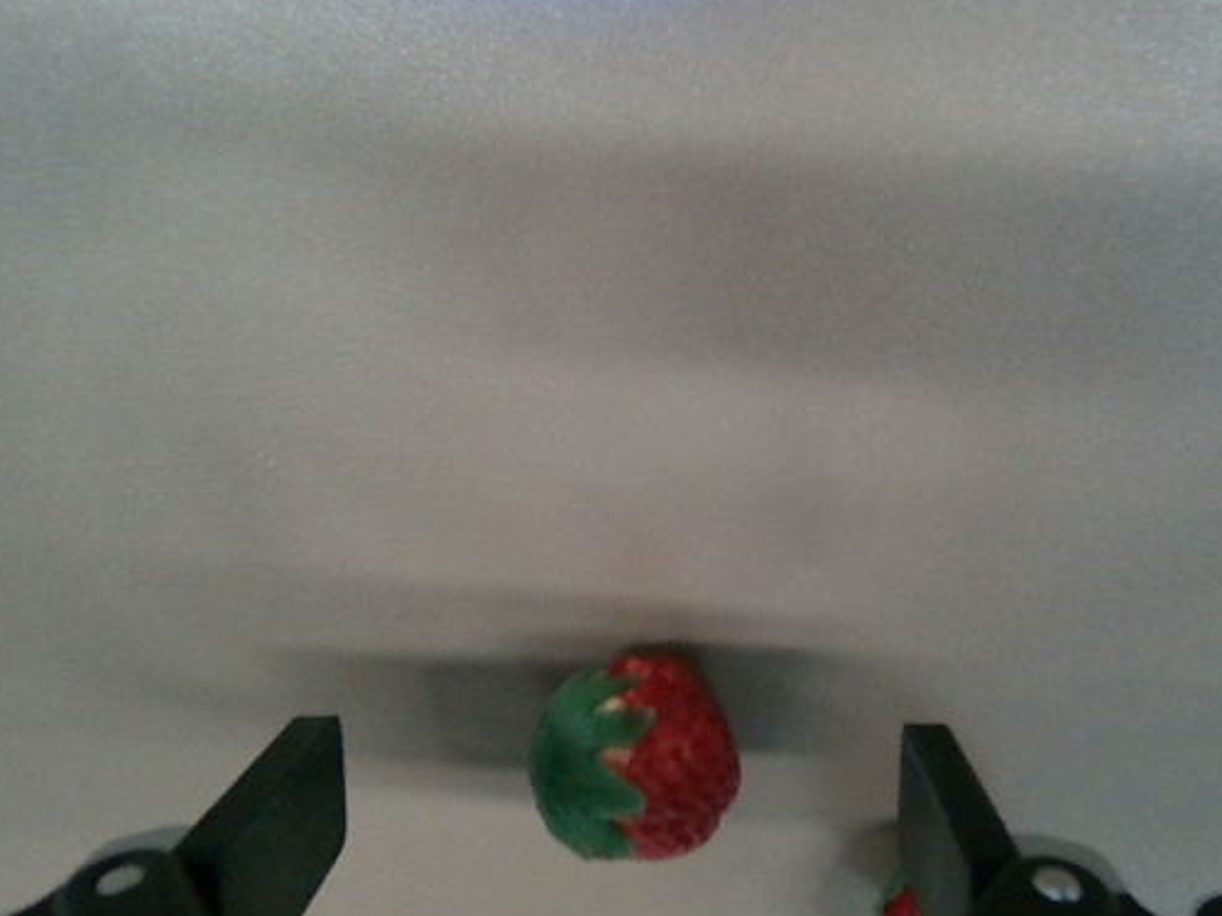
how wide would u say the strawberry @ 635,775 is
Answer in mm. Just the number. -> 30
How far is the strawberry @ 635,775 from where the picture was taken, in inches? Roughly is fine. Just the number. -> 5
